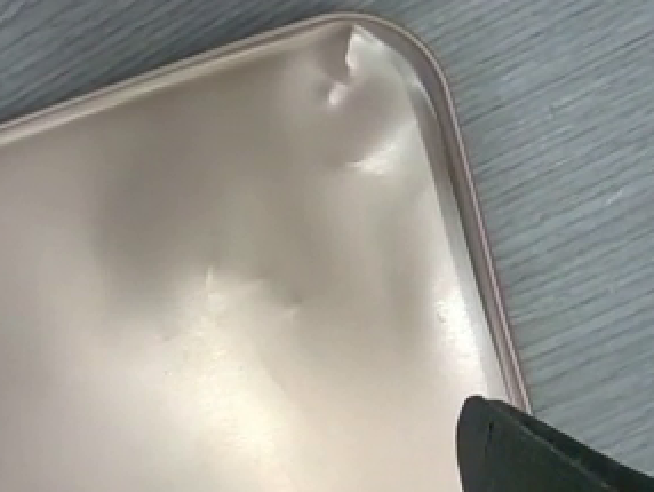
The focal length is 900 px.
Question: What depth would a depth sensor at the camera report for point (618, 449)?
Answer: It's about 8.7 in away.

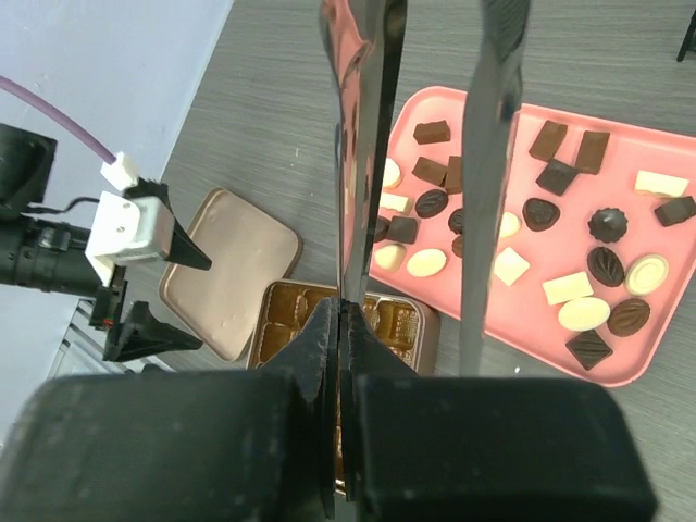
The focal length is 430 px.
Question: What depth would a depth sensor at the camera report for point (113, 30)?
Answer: It's about 24.0 in away.

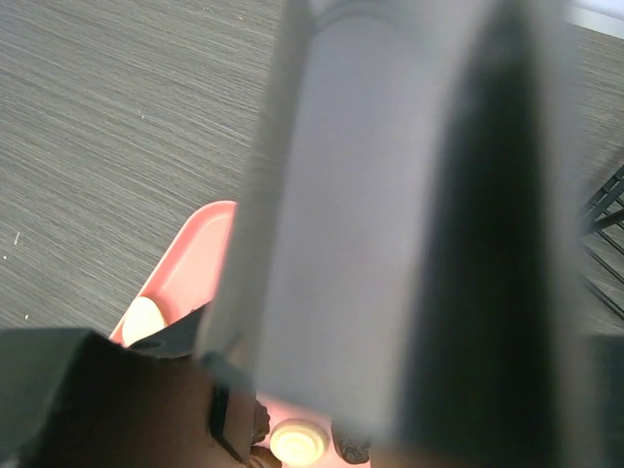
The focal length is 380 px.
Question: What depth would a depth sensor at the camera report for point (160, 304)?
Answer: It's about 11.1 in away.

